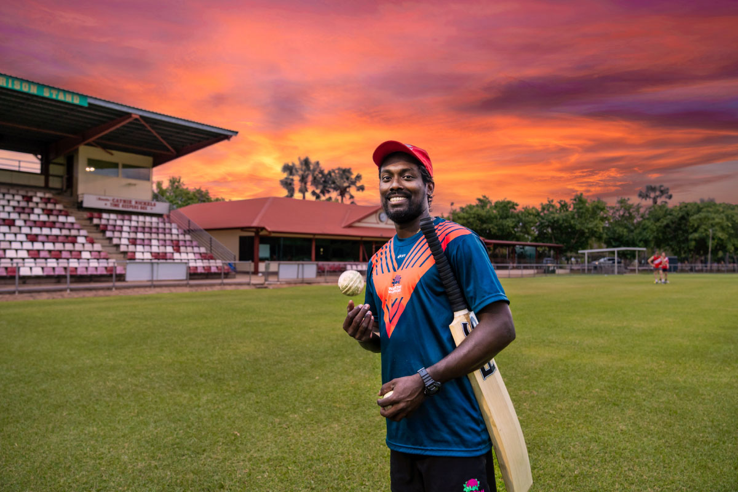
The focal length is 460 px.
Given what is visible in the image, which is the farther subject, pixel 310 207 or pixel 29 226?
pixel 310 207

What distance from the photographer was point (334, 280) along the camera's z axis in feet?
95.1

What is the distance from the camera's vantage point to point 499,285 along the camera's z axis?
1887 millimetres

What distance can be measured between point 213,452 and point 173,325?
24.7 feet

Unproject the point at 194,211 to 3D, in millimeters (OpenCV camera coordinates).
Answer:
(-16893, -3307, 44219)

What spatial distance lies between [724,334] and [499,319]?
36.6ft

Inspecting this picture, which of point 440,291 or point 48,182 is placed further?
point 48,182

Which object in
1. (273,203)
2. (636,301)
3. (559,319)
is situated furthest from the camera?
(273,203)

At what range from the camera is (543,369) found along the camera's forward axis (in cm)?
701

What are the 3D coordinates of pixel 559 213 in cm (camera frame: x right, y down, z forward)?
(2603, -441, 6241)

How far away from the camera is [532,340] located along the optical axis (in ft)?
30.8

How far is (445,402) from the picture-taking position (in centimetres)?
201

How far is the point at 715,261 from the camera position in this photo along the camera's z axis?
70750 mm

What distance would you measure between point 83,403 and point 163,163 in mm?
30634

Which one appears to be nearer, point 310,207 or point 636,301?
point 636,301

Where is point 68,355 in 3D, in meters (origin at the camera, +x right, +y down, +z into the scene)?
(-5.12, 1.87, 7.78)

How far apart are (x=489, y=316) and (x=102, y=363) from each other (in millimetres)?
7362

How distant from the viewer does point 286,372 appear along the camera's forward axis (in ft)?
22.3

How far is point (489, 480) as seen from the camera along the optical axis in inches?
83.0

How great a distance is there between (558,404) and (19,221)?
1088 inches

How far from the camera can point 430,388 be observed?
1.85 meters

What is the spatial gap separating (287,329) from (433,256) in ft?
29.8

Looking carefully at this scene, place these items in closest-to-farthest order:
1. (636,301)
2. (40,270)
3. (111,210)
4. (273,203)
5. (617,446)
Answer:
(617,446), (636,301), (40,270), (111,210), (273,203)
